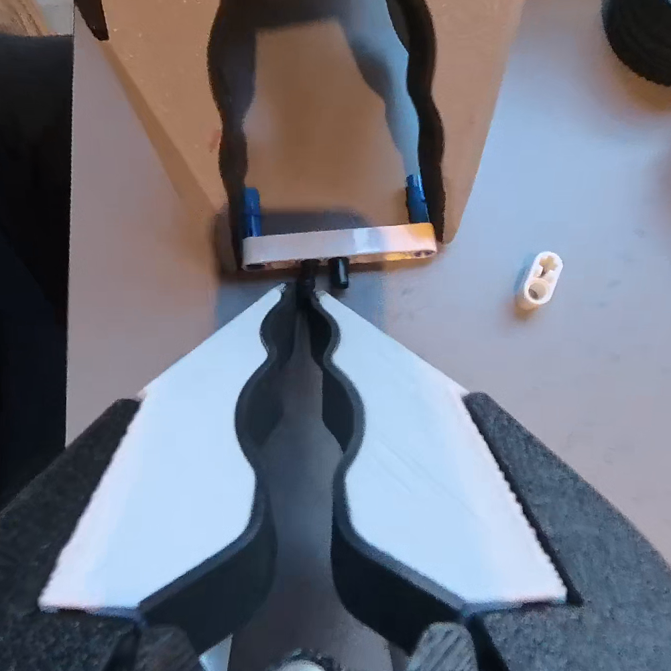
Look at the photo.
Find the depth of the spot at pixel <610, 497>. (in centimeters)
14.6 centimeters

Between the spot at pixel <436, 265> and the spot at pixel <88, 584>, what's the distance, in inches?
4.9 inches

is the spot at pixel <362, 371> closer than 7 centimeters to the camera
no

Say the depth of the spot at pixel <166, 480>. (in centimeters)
7.8 centimeters

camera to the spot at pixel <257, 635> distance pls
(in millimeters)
137 millimeters

